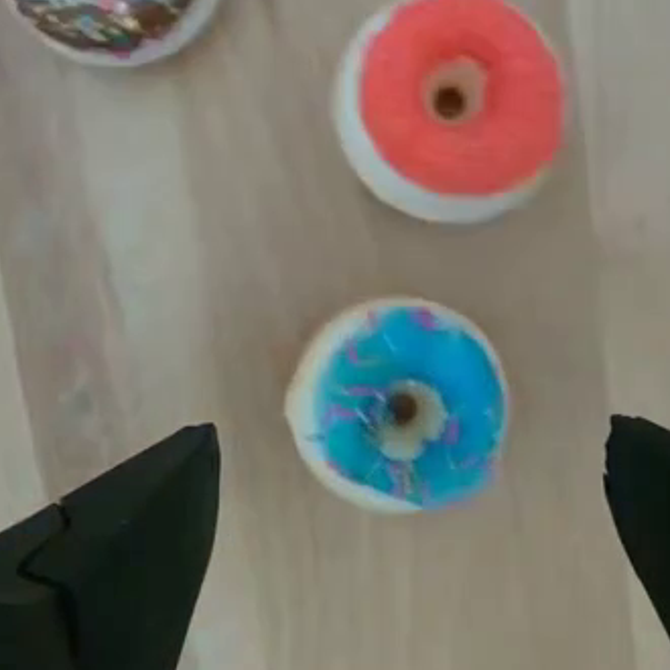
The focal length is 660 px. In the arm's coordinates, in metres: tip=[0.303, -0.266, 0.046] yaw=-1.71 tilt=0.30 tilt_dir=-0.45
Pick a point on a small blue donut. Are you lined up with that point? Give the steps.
Small blue donut: at (396, 396)
Going straight down, the gripper lands at: (379, 401)
Gap right in the picture ~ 0.004 m
Gap up in the picture ~ 0.001 m
Picture right, in the arm's axes = (cos(yaw), sin(yaw)) = (cos(-1.71), sin(-1.71)) = (-0.139, -0.990)
Picture up, in the arm's axes = (-sin(yaw), cos(yaw)) = (0.990, -0.139)
Move = gap right * picture right + gap up * picture up = 0.004 * (-0.139, -0.990) + 0.001 * (0.990, -0.139) = (0.000, -0.004) m
Goal = tip + move = (0.303, -0.266) + (0.000, -0.004) = (0.303, -0.270) m
Length of the move = sqrt(0.000**2 + (-0.004)**2) = 0.004 m
Lined up (within 0.02 m)? 0.004 < 0.02, so yes
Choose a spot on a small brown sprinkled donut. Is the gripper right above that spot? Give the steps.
Small brown sprinkled donut: at (118, 3)
Going straight down, the gripper lands at: (379, 401)
Gap right in the picture ~ -0.054 m
Gap up in the picture ~ 0.082 m
Picture right, in the arm's axes = (cos(yaw), sin(yaw)) = (cos(-1.71), sin(-1.71)) = (-0.139, -0.990)
Picture up, in the arm's axes = (-sin(yaw), cos(yaw)) = (0.990, -0.139)
Move = gap right * picture right + gap up * picture up = -0.054 * (-0.139, -0.990) + 0.082 * (0.990, -0.139) = (0.089, 0.042) m
Goal = tip + move = (0.303, -0.266) + (0.089, 0.042) = (0.392, -0.224) m
Length of the move = sqrt(0.089**2 + 0.042**2) = 0.098 m
Lined up (within 0.02 m)? 0.098 >= 0.02, so no
